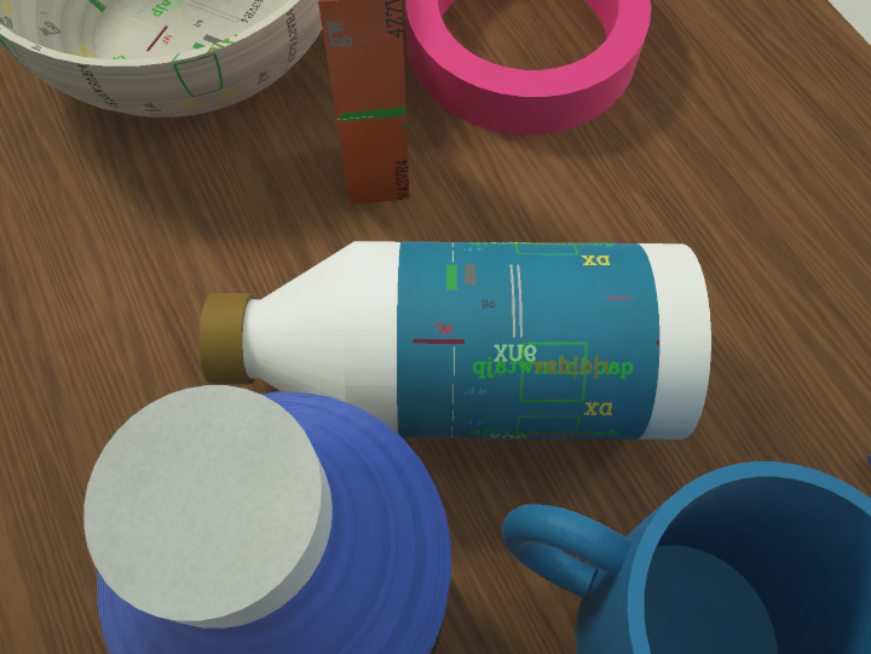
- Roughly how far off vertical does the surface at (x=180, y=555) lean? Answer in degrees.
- 90°
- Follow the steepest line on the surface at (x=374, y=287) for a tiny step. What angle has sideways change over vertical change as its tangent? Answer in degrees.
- 83°
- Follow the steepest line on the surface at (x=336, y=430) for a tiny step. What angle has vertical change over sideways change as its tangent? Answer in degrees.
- 61°
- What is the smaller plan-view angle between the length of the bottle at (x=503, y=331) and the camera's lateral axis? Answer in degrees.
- 0°
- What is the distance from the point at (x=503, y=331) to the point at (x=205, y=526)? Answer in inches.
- 5.8 inches
